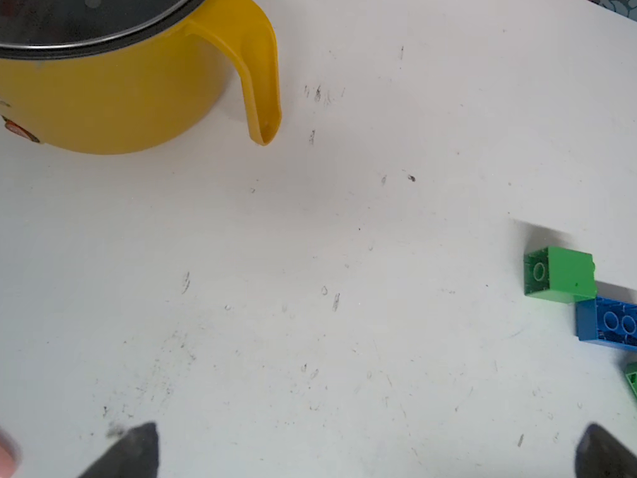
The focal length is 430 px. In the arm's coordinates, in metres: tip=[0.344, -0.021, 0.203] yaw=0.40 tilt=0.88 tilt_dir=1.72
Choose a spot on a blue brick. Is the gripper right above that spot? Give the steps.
Blue brick: pixel (617, 324)
Where the gripper would land: (280, 405)
Offset right in the picture ≈ 0.246 m
Offset up in the picture ≈ 0.049 m
Picture right, in the arm's axes = (cos(yaw), sin(yaw)) = (cos(0.40), sin(0.40)) = (0.921, 0.389)
Picture up, in the arm's axes = (-sin(yaw), cos(yaw)) = (-0.389, 0.921)
Move = offset right · picture right + offset up · picture up = 0.246 · (0.921, 0.389) + 0.049 · (-0.389, 0.921) = (0.208, 0.141) m
New position = tip + move = (0.344, -0.021) + (0.208, 0.141) = (0.552, 0.120) m
Length of the move = √(0.208² + 0.141²) = 0.251 m
Lined up (within 0.02 m)? 0.251 ≥ 0.02, so no
